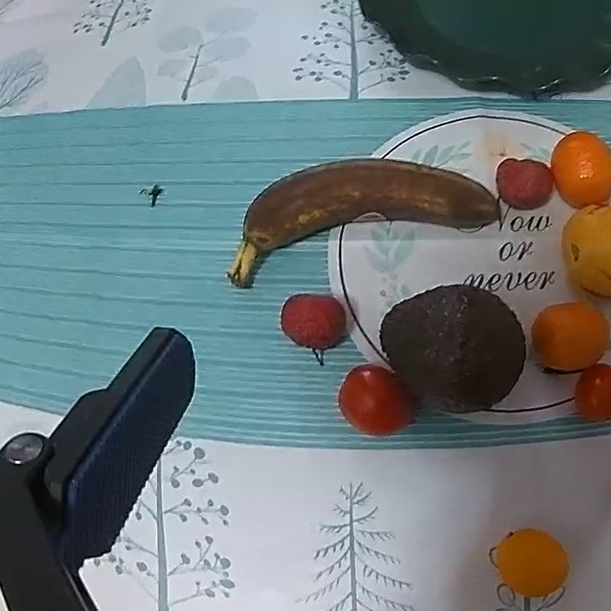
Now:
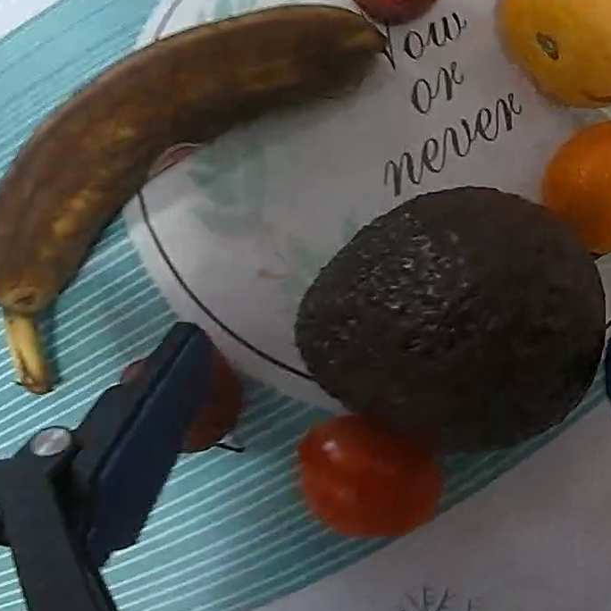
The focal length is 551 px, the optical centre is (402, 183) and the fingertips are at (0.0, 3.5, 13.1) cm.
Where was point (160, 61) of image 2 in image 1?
[384, 170]
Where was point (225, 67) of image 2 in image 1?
[414, 189]
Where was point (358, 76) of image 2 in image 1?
[479, 226]
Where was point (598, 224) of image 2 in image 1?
[544, 347]
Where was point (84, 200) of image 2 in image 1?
[319, 213]
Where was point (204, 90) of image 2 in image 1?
[400, 195]
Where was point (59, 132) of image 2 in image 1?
[323, 175]
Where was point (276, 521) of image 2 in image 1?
[319, 406]
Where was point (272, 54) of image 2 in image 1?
[439, 194]
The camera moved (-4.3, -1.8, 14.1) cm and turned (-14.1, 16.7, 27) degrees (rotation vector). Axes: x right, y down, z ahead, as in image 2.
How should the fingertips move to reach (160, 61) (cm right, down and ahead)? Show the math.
In image 1: (384, 170)
Lens distortion: too large to triangulate
Depth by eye ≈ 14.0 cm
Right of the camera ≈ -6.7 cm
Down from the camera ≈ -3.4 cm
Offset = (right, down, depth) - fingertips = (-6.7, -3.4, 14.0) - (0.0, 3.5, 13.1) = (-6.7, -6.9, 0.9) cm
Between the fingers? no
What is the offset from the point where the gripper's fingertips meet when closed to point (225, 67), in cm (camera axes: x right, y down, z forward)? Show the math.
In image 1: (414, 189)
Lens distortion: too large to triangulate
Depth by eye ≈ 14.4 cm
Right of the camera ≈ -4.9 cm
Down from the camera ≈ -3.2 cm
Offset = (right, down, depth) - fingertips = (-4.9, -3.2, 14.4) - (0.0, 3.5, 13.1) = (-4.9, -6.7, 1.3) cm
Between the fingers? no
